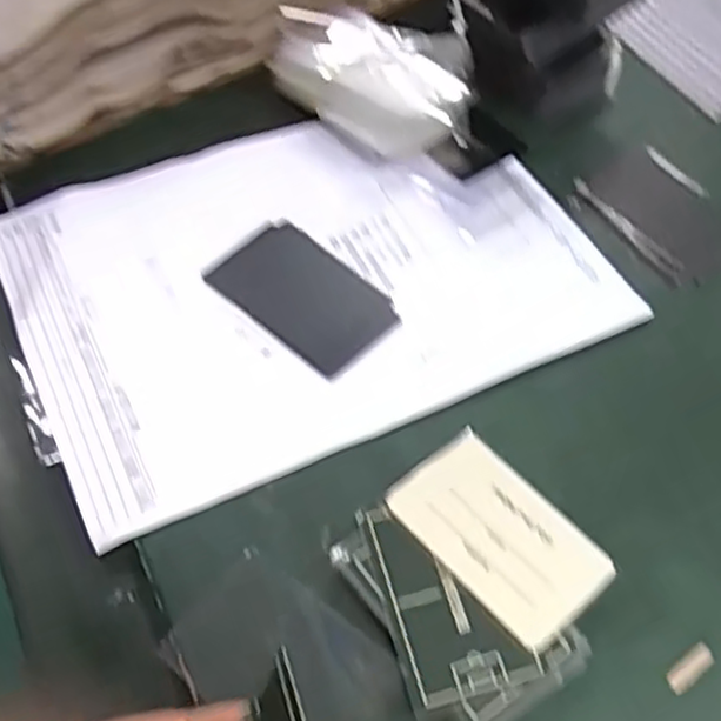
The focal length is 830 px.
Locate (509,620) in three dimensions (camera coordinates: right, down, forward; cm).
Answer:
(5.9, 10.2, 32.1)

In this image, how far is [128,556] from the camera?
0.354 m

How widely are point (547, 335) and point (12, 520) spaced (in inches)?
10.52

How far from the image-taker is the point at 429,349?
412 millimetres

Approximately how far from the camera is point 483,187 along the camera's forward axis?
476 millimetres

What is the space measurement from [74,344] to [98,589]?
0.121 m

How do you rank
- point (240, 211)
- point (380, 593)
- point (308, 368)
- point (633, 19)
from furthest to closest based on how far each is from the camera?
point (633, 19)
point (240, 211)
point (308, 368)
point (380, 593)

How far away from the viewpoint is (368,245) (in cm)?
44.9

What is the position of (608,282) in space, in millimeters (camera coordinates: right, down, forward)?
(130, -40, 438)

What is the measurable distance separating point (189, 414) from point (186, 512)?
0.159 ft

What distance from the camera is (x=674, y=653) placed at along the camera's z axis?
0.336 metres

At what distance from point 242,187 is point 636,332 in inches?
8.92

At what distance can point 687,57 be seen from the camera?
51.8 cm

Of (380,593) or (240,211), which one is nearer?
(380,593)

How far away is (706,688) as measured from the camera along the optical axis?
1.070 ft

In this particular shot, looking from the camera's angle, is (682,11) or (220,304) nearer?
(220,304)

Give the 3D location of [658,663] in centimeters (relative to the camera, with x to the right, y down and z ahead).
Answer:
(12.2, 12.4, 33.4)

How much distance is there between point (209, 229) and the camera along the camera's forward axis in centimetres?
44.9

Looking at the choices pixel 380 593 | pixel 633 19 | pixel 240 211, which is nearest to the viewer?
pixel 380 593

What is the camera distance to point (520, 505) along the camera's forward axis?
349mm

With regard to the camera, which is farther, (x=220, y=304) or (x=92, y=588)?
(x=220, y=304)

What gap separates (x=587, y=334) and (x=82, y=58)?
0.308 meters

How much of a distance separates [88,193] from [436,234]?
0.629ft
